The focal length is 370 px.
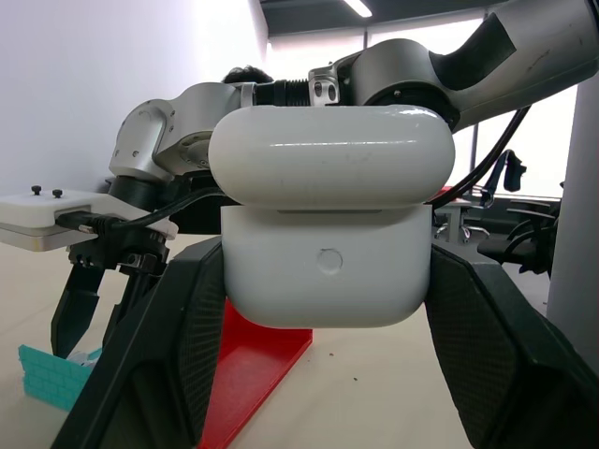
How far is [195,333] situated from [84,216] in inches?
6.89

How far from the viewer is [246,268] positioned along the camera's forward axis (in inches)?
3.42

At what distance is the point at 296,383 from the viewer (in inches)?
10.85

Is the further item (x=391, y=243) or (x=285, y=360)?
(x=285, y=360)

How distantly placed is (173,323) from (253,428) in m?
0.200

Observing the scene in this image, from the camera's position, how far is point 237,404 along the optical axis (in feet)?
0.816

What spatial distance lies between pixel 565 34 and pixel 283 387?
0.293 metres

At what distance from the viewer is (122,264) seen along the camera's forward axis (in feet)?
0.801

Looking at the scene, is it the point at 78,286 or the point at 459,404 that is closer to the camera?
the point at 459,404

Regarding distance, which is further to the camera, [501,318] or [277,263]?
[277,263]

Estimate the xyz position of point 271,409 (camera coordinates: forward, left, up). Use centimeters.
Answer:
(24.7, 1.9, -12.4)

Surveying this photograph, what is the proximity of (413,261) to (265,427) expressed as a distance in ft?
0.635

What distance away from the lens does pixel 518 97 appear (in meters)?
0.237

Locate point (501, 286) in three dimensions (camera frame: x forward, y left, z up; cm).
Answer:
(6.8, -3.8, -1.1)

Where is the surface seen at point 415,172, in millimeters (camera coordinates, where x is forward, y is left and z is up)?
(74, -23, 11)

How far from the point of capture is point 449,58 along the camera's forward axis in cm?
24.4

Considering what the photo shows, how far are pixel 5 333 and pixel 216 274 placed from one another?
0.320 meters

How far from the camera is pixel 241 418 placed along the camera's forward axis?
0.235m

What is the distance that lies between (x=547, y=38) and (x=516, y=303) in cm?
22.3

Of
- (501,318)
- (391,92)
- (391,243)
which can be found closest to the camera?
(501,318)

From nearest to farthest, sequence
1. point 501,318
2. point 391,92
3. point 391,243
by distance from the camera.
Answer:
point 501,318
point 391,243
point 391,92

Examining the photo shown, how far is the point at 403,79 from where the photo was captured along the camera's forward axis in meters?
0.230

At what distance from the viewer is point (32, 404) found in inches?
9.21
